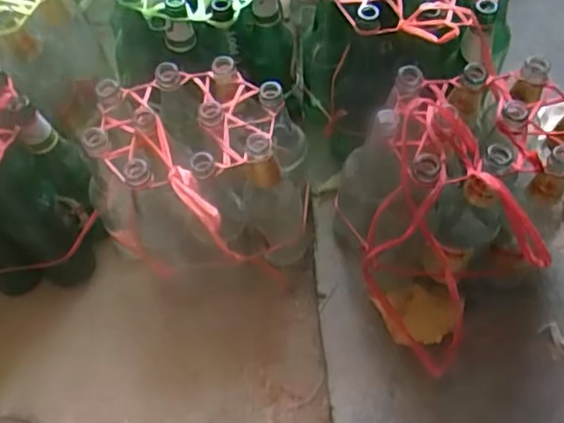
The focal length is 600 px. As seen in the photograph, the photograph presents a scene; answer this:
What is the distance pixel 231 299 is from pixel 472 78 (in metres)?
0.433

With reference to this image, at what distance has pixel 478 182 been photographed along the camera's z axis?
595mm

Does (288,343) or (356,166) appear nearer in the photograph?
(356,166)

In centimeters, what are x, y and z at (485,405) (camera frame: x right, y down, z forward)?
(24.6, 23.4, 72.4)

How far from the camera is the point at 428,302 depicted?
0.773 metres

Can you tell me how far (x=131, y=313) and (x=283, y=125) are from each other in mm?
334

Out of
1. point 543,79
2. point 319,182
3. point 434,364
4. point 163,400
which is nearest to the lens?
point 543,79

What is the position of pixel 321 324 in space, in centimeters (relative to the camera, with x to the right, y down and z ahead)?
(5.2, 14.7, 78.3)

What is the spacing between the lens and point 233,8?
2.351 ft

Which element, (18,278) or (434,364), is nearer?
(434,364)

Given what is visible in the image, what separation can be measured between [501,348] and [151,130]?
1.648ft

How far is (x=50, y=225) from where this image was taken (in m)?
0.735

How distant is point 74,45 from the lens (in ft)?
2.849

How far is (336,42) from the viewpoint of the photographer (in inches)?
30.84

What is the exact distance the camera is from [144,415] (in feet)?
2.516

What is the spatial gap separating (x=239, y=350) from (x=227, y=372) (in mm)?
31

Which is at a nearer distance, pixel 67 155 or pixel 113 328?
pixel 67 155

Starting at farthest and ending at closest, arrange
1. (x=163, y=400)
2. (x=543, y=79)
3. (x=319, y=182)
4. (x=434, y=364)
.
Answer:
(x=319, y=182) → (x=163, y=400) → (x=434, y=364) → (x=543, y=79)

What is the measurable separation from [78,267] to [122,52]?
1.035 feet

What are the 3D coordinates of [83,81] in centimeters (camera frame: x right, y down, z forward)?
(-28.7, -18.8, 86.9)

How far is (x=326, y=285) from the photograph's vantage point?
0.807 metres

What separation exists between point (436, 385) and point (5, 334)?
576 mm

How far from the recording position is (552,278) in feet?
2.597
